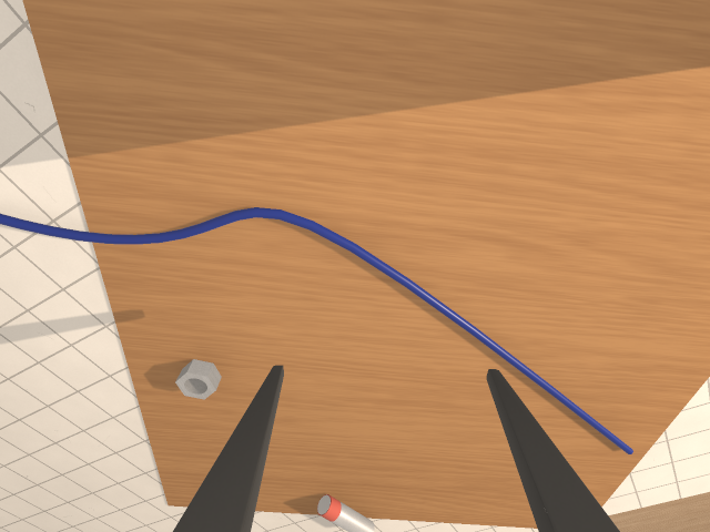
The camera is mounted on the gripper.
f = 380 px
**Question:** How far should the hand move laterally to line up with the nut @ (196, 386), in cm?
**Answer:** 10.1cm to the left, approximately.

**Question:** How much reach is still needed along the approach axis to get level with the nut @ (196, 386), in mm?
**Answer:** Still 60mm.

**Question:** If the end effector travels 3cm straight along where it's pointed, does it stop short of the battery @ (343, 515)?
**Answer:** yes

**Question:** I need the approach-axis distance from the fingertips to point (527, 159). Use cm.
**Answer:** Close to 6.7cm.

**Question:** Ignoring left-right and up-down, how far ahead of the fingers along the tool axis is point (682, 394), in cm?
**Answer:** About 6.6cm along the axis.

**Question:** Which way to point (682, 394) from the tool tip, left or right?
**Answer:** Pretty sure it's right.

